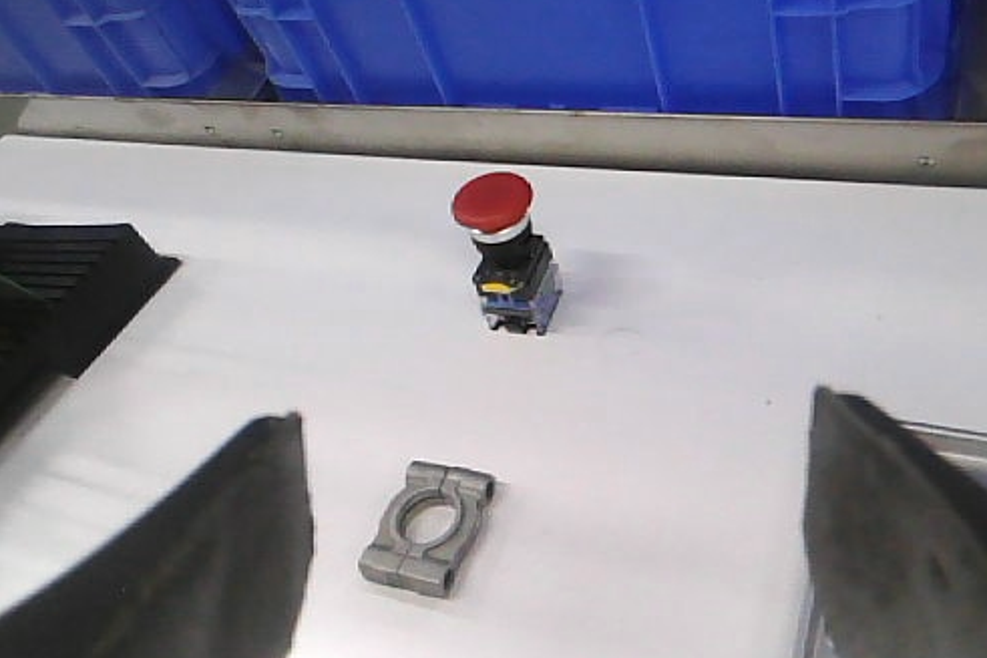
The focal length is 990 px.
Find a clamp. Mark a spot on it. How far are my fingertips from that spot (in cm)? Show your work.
Where the fingertips would meet: pixel (562, 478), depth ≈ 11.7 cm
Clamp: pixel (419, 566), depth ≈ 38.4 cm
Forward = object depth − fingertip depth = 38.4 − 11.7 = 26.7 cm
Right of the fingertips ≈ -4.8 cm
Down from the fingertips ≈ 10.7 cm
Distance = √(forward² + right² + down²) = √(26.7² + (-4.8)² + 10.7²) = 29.2 cm
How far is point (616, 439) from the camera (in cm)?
42.5
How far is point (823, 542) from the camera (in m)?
0.11
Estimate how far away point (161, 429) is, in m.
0.49
